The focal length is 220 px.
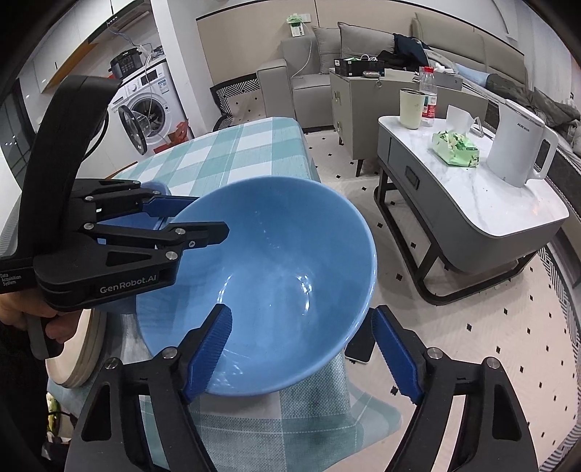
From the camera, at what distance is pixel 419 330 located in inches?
22.44

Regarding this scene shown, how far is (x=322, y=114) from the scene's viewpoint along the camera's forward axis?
1.267m

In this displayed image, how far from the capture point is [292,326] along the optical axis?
0.559 feet

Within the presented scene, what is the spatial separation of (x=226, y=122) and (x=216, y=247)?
2.082 metres

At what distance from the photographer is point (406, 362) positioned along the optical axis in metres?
0.071

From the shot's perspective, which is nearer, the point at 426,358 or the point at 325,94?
the point at 426,358

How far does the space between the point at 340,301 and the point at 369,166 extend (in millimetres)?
1097

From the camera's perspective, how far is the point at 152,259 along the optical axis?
97 millimetres

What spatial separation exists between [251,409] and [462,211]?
0.475 metres

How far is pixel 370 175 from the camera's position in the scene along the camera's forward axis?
1.022 metres

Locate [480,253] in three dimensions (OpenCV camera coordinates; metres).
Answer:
(0.383, 0.004, 0.363)

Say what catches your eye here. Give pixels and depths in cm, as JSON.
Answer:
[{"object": "large blue bowl", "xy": [276, 261], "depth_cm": 20.5}, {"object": "desk", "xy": [254, 145], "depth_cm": 42.2}]

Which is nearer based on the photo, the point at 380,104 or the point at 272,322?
the point at 272,322

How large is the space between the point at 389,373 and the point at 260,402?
19.91 inches

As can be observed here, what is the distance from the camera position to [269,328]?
0.173 metres

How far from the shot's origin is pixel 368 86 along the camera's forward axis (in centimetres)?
63.5

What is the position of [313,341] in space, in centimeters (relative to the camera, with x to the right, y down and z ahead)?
(0.9, 6.2, 14.6)

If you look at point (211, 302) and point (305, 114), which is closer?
point (211, 302)
